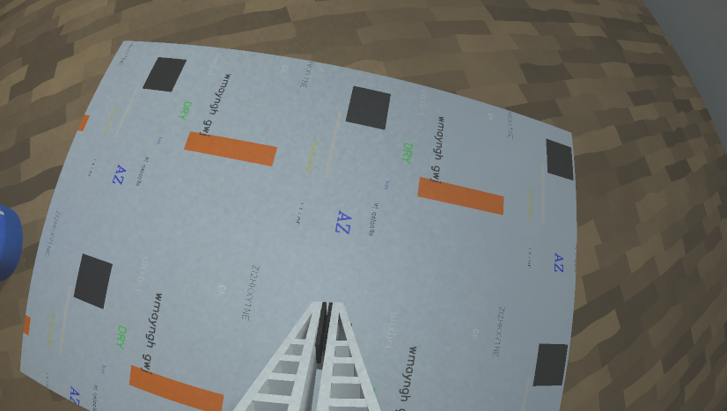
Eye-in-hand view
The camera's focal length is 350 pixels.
depth reading for the spot at pixel (425, 400):
14.5 centimetres
closer one (the spot at pixel (683, 274), the spot at pixel (359, 289)):
the spot at pixel (359, 289)
the spot at pixel (543, 370) observed depth:
15.5 centimetres
sensor-to-spot at pixel (160, 207) distance:
15.2 centimetres
3D distance between the spot at pixel (683, 274) and the spot at pixel (160, 207):
34.7 centimetres
Distance (the spot at pixel (425, 400), the spot at pixel (359, 289)):
6.2 centimetres
the spot at pixel (289, 276) z-depth:
15.2 centimetres
measured depth of the spot at pixel (588, 327):
16.5 centimetres
